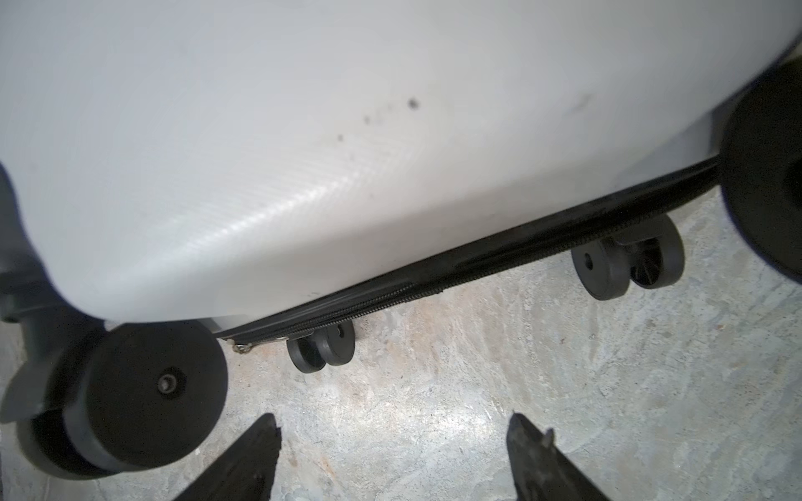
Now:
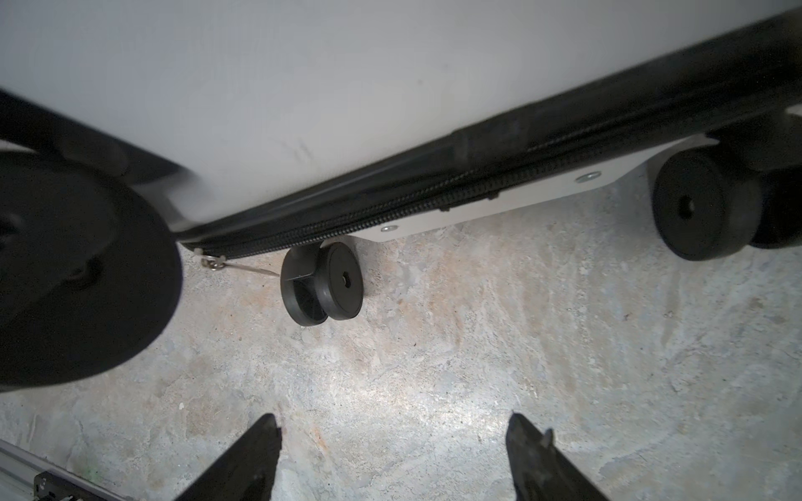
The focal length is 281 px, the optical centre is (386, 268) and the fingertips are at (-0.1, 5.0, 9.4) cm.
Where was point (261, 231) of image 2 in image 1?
[278, 327]
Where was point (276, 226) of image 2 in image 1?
[289, 323]
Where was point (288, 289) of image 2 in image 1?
[293, 345]
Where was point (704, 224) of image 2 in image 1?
[599, 275]
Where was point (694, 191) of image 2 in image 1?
[591, 250]
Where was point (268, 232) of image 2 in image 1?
[283, 326]
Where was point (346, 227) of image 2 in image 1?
[340, 316]
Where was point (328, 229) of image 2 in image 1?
[328, 318]
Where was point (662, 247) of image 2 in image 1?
[581, 286]
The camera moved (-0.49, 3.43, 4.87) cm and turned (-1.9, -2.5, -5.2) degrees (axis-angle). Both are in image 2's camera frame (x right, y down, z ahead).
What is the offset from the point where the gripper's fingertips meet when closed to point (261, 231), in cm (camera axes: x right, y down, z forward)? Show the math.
In image 1: (278, 327)
Lens distortion: small, but non-square pixels can throw off triangulation
Depth ≈ 12.6 cm
Right of the camera = (x - centre x) * depth / focal length = (261 - 386) * 12.6 / 281 = -5.6 cm
Down from the camera = (y - centre y) * depth / focal length = (231 - 268) * 12.6 / 281 = -1.7 cm
Offset = (right, down, depth) - fingertips = (-5.6, -1.7, 12.6) - (-0.1, 5.0, 9.4) = (-5.5, -6.7, 3.2) cm
Is that point where the fingertips would close? no
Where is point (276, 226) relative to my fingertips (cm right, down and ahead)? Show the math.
In image 1: (289, 323)
Lens distortion: small, but non-square pixels can throw off triangulation
Depth ≈ 12.3 cm
Right of the camera = (x - centre x) * depth / focal length = (276 - 386) * 12.3 / 281 = -4.8 cm
Down from the camera = (y - centre y) * depth / focal length = (226 - 268) * 12.3 / 281 = -1.8 cm
Offset = (right, down, depth) - fingertips = (-4.8, -1.8, 12.3) - (-0.1, 5.0, 9.4) = (-4.7, -6.8, 2.9) cm
Is that point where the fingertips would close? no
